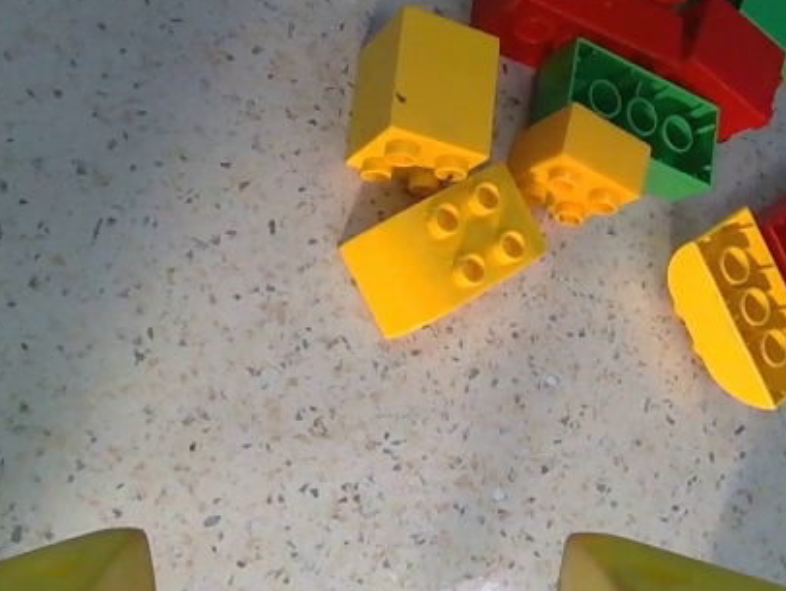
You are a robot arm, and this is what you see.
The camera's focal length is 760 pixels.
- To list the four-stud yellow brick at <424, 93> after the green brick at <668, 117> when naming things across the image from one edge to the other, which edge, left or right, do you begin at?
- Right
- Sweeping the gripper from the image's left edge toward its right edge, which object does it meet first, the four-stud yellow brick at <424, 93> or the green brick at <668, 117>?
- The four-stud yellow brick
